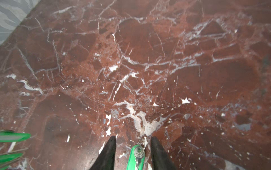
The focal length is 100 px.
**Question:** For a straight-on approach to the green tag seen at column 131, row 161, what lateral and vertical repositioning does the gripper need first in inches? Positive means left and up.
**Answer:** +0.0, -2.9

**Question:** From the fingertips, how far forward (along the gripper axis) is the green tag seen at column 131, row 161 in inches?
**Answer:** 0.8

